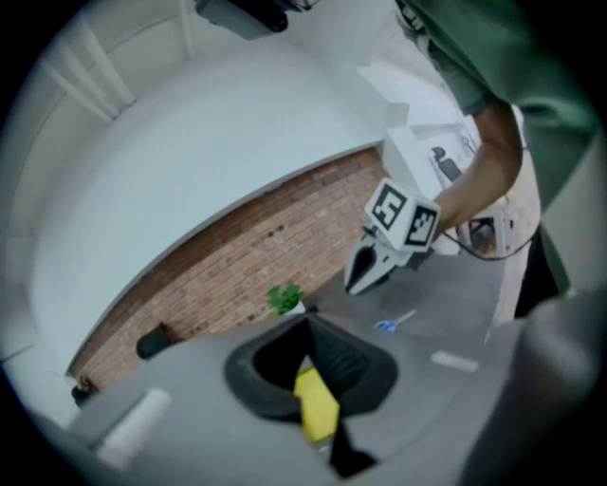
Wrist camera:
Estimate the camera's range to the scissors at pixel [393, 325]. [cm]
around 36.9cm

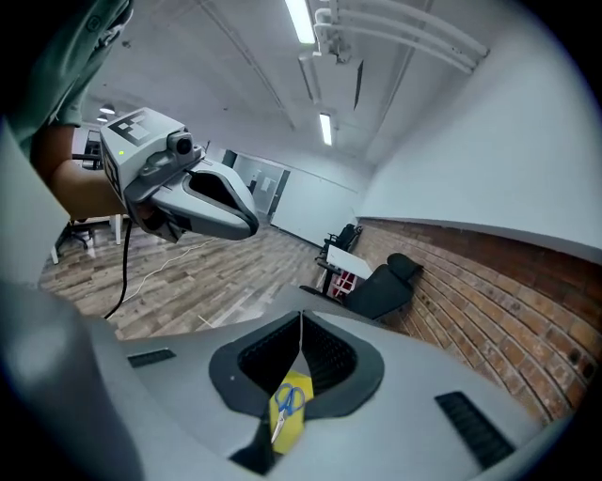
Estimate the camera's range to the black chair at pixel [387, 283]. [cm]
around 96.5cm

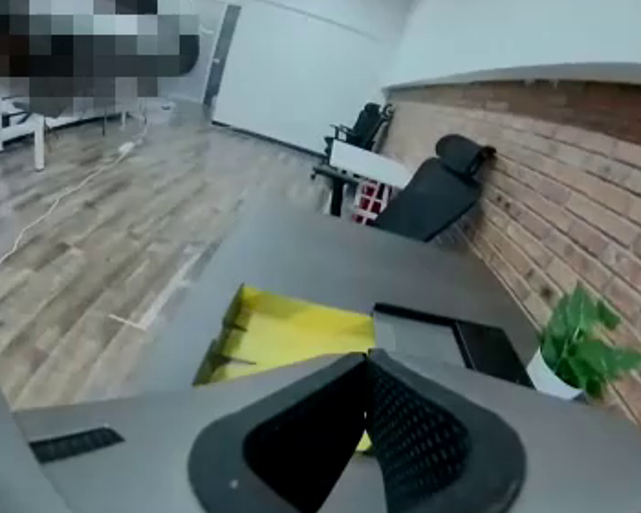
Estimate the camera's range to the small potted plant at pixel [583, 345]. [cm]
around 29.7cm

